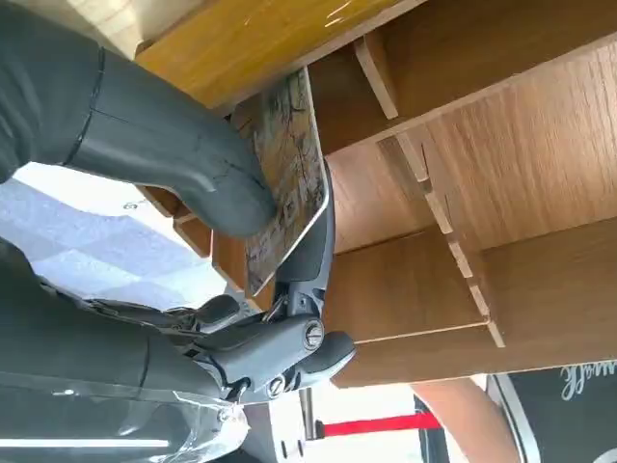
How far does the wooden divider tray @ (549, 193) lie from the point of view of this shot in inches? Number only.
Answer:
7.8
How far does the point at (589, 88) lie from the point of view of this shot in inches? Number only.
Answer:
6.6
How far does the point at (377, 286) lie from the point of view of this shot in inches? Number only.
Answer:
8.6
